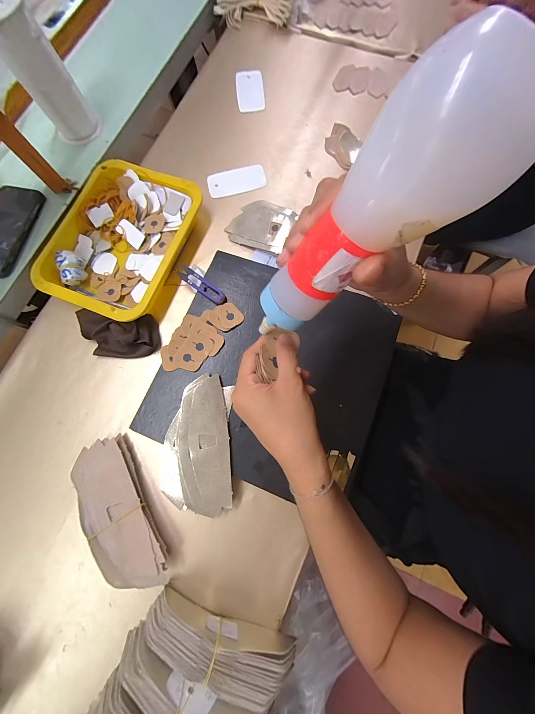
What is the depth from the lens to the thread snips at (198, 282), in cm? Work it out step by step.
Edges: (176, 266), (224, 303)
Real size parallel to the image plane ≈ 9.3 cm
Size in pixels = √((224 − 176)² + (303 − 266)²) = 61 px
Focal length ≈ 270 px
Distance = focal length × real size / size in pixels = 270 × 9.3 / 61 = 41.2 cm
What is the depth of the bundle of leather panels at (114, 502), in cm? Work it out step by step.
Edges: (96, 440), (144, 589)
Real size parallel to the image plane ≈ 20.8 cm
Size in pixels = √((144 − 96)² + (589 − 440)²) = 157 px
Distance = focal length × real size / size in pixels = 270 × 20.8 / 157 = 35.8 cm
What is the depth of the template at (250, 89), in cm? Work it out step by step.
Edges: (247, 70), (252, 113)
Real size parallel to the image plane ≈ 8.3 cm
Size in pixels = √((252 − 247)² + (113 − 70)²) = 43 px
Distance = focal length × real size / size in pixels = 270 × 8.3 / 43 = 52.1 cm
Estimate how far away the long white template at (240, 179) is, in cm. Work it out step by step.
Edges: (208, 188), (265, 175)
Real size parallel to the image plane ≈ 10.7 cm
Size in pixels = √((265 − 208)² + (188 − 175)²) = 58 px
Distance = focal length × real size / size in pixels = 270 × 10.7 / 58 = 49.8 cm
